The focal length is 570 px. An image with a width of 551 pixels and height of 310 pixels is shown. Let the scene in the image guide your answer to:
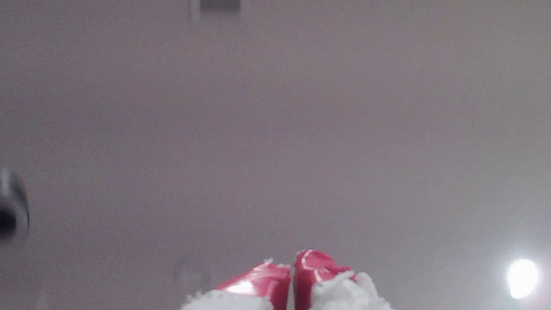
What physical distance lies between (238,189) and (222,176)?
4.0 centimetres

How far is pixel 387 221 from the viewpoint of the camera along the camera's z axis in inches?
42.57

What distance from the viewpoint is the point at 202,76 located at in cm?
90.3

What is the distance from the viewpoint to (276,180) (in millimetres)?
1021

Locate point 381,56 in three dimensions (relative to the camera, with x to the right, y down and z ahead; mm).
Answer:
(173, -160, 894)

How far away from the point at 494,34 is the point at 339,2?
27.3 cm

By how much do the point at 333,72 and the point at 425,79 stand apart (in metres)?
0.161

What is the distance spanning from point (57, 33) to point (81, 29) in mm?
42

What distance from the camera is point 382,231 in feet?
3.599

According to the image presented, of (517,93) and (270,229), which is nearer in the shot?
(517,93)

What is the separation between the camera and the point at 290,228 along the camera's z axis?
1084mm

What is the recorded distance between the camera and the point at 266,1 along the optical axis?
2.751 feet

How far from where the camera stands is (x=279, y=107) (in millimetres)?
941

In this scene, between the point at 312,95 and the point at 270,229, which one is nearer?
the point at 312,95

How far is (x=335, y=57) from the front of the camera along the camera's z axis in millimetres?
893

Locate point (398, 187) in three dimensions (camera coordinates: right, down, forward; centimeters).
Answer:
(23.1, 6.1, 103.9)

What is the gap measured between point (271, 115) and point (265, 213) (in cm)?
21.0

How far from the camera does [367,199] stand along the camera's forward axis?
3.452 feet

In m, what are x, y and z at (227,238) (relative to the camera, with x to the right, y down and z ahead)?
(-0.093, 0.162, 1.092)

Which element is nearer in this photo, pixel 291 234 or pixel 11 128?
pixel 11 128

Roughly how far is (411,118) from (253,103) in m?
0.277
